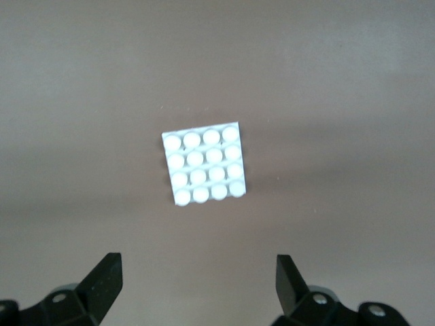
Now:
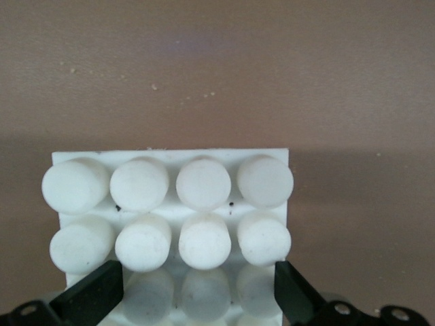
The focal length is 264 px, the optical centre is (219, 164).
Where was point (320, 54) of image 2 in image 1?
[244, 89]
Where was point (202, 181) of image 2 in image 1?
[210, 136]
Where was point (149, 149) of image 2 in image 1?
[192, 128]
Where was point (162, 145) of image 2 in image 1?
[196, 126]
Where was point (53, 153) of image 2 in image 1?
[162, 134]
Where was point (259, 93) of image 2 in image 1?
[226, 104]
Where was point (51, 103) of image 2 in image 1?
[159, 117]
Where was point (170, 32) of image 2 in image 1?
[194, 90]
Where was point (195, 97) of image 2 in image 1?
[204, 109]
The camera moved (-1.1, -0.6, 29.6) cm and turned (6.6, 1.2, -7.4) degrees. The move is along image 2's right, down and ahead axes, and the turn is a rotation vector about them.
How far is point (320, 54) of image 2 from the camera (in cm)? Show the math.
Same point in image 1: (244, 89)
Lens distortion: small
Corrected for the turn = (244, 89) rotated by (-6.6, -1.2, 7.4) degrees = (245, 124)
Shift in x = 245 - 320 = -75 px
Pixels from centre = 245 - 219 = 26 px
Depth = (focal length × move right - pixels from centre × move ahead) / shift = (264 × (-1.1) - 26 × 29.6) / (-75) = (-290.4 - 769.6) / (-75) = -1060 / (-75) = 14.1 cm
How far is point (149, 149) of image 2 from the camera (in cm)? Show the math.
Same point in image 1: (192, 128)
Lens distortion: small
Corrected for the turn = (192, 128) rotated by (-6.6, -1.2, 7.4) degrees = (190, 155)
Shift in x = 190 - 149 = 41 px
Pixels from centre = 190 - 219 = -29 px
Depth = (focal length × move right - pixels from centre × move ahead) / shift = (264 × (-1.1) - (-29) × 29.6) / 41 = (-290.4 - (-858.4)) / 41 = 568 / 41 = 13.9 cm
